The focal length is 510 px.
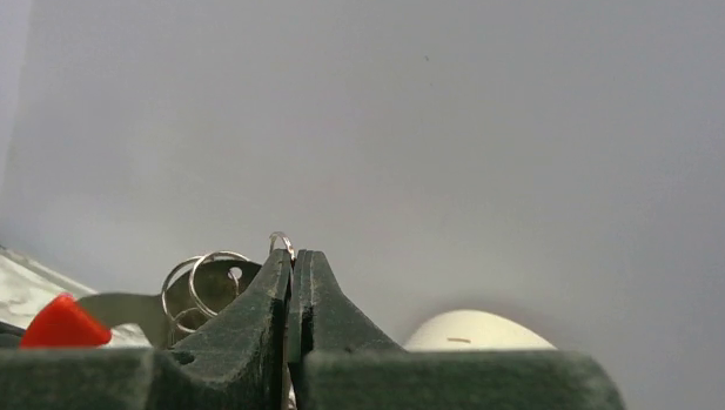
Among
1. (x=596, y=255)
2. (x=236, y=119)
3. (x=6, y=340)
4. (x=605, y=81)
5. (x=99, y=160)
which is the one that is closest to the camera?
(x=6, y=340)

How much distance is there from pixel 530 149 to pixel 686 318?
10.20 inches

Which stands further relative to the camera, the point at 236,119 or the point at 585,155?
the point at 236,119

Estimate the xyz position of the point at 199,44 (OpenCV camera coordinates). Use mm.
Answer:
(-212, -209, 641)

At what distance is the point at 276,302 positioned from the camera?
0.10 meters

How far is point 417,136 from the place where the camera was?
0.61 metres

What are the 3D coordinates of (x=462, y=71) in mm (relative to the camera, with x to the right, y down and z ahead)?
(112, -151, 582)

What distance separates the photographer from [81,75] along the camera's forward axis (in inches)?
27.17

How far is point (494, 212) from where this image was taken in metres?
0.61

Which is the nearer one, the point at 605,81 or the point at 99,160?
the point at 605,81

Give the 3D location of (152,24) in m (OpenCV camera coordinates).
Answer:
(-0.278, -0.240, 0.648)

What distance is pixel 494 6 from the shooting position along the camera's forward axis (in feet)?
1.84

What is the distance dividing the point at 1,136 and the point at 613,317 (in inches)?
34.73

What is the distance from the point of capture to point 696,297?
23.39 inches

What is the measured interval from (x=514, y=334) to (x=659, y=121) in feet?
0.89

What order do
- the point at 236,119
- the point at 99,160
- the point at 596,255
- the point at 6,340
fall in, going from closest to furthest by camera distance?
the point at 6,340
the point at 596,255
the point at 236,119
the point at 99,160

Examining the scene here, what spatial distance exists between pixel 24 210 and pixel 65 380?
0.90 metres

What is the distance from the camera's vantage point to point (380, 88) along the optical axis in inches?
23.86

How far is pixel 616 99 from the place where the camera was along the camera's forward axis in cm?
55.9

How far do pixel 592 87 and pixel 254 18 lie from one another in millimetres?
397

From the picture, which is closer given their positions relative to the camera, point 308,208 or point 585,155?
point 585,155

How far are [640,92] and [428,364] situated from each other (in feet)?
1.99

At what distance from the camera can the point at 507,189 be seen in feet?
1.98
